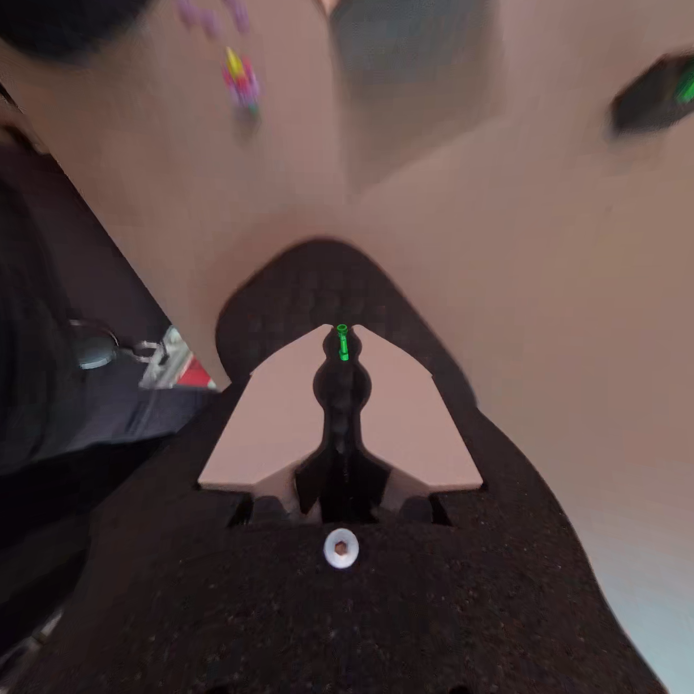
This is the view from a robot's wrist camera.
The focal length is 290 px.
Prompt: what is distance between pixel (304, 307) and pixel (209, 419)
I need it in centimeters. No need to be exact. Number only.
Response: 11

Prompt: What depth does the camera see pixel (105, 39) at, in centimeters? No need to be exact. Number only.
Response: 19

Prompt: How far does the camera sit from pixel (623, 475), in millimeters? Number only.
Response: 211

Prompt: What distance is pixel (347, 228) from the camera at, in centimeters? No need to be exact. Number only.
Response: 20

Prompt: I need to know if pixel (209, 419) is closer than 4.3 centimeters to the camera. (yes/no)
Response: No.

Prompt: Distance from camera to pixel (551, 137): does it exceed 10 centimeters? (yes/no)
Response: Yes.

